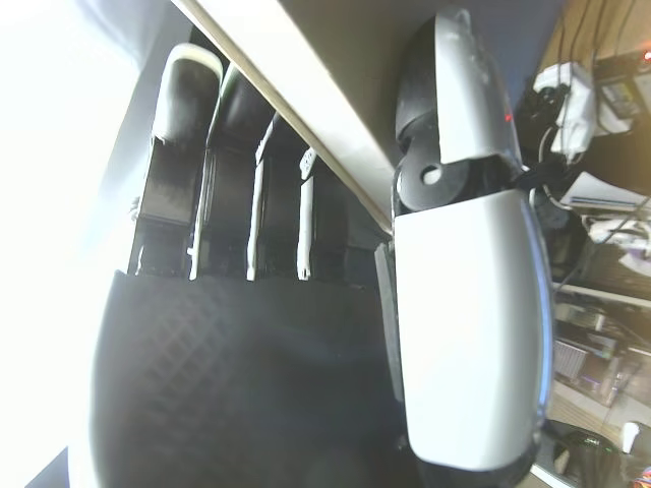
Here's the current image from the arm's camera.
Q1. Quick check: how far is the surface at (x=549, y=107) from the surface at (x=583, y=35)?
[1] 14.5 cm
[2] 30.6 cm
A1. [1] 14.5 cm

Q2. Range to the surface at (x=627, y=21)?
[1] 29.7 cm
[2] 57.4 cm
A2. [2] 57.4 cm

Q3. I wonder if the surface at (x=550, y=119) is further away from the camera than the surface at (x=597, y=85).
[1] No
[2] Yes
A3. [2] Yes

